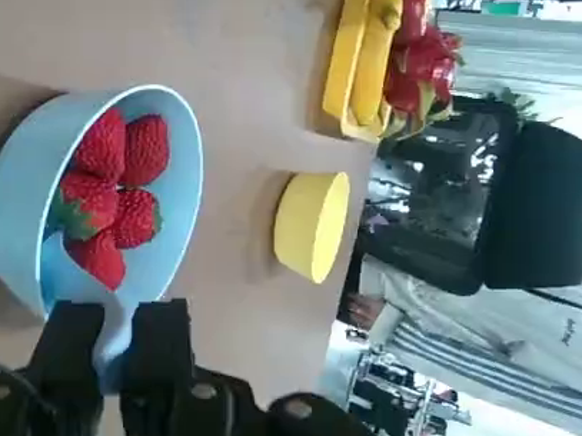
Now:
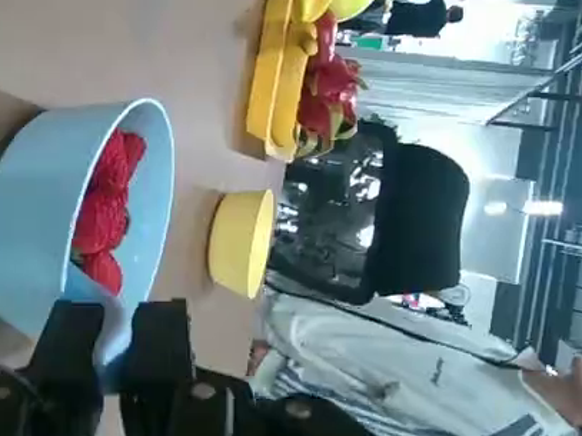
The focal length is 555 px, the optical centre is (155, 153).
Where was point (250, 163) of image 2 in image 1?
[329, 143]
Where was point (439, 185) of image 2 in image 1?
[567, 171]
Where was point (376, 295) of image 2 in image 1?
[484, 287]
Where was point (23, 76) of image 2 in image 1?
[39, 62]
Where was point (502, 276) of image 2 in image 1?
out of view
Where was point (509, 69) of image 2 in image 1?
out of view
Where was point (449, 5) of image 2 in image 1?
out of view
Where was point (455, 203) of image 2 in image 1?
out of view
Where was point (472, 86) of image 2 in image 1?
out of view
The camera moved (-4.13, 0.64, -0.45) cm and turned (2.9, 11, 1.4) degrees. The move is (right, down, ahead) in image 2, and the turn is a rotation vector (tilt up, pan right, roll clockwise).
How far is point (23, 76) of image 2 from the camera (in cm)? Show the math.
In image 1: (39, 62)
Lens distortion: small
Without the rotation = (39, 62) rotated by (-2.9, -11, -1.4) degrees = (-79, 90)
Shift in x = -79 − 23 = -102 px
Pixels from centre = -79 − 155 = -234 px
Depth = (focal length × move right − pixels from centre × move ahead) / shift = (555 × (-4.13) − (-234) × (-0.45)) / (-102) = (-2292.15 − 105.3) / (-102) = -2397.45 / (-102) = 23.5 cm
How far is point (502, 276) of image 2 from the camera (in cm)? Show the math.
In image 1: out of view, so can't triangulate
Depth ≈ 605.3 cm
